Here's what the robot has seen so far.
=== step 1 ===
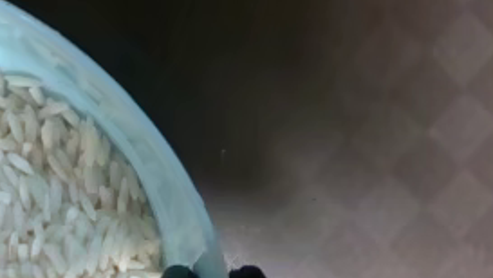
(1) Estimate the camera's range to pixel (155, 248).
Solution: 0.109 meters, roughly.
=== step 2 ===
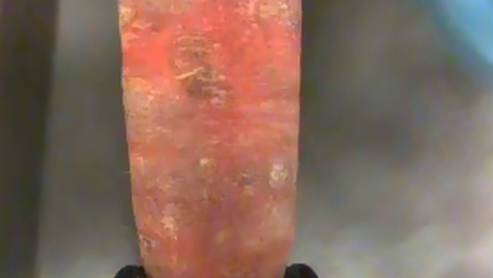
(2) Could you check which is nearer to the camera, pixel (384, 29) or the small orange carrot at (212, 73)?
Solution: The small orange carrot at (212, 73), it seems.
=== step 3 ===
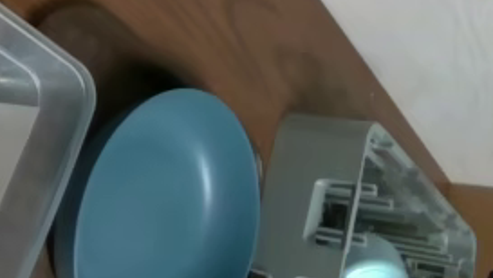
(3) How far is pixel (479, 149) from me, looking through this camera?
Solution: Around 1.006 meters.
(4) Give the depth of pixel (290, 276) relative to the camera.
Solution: It's 0.563 meters away.
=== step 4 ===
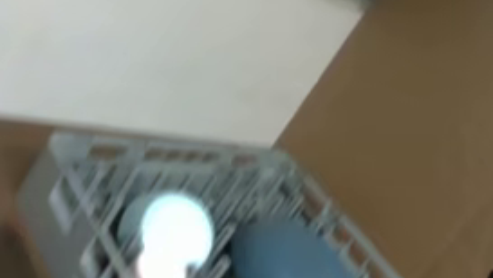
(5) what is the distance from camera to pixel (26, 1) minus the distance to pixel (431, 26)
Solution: Around -0.335 meters, I think.
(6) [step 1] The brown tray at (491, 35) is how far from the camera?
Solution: The camera is 0.128 meters from the brown tray at (491, 35).
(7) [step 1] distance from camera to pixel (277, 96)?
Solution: The camera is 0.123 meters from pixel (277, 96).
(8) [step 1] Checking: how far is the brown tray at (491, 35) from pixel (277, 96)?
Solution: Around 0.049 meters.
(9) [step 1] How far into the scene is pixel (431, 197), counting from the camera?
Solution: It's 0.134 meters away.
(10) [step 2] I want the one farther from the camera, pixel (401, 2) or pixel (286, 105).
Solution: Pixel (401, 2), it's more distant.
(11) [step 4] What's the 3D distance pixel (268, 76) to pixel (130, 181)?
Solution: approx 0.442 meters
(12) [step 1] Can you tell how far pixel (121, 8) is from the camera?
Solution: Pixel (121, 8) sits about 0.113 meters away.
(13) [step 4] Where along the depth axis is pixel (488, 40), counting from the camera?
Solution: The camera is 1.007 meters from pixel (488, 40).
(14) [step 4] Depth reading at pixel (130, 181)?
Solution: I'd estimate 0.793 meters.
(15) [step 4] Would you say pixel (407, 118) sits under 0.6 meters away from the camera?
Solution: No.
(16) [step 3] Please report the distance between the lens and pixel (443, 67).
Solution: Its depth is about 0.781 meters.
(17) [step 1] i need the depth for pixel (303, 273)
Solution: It's roughly 0.132 meters from the lens.
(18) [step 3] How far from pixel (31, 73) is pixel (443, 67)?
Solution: Straight line: 0.615 meters.
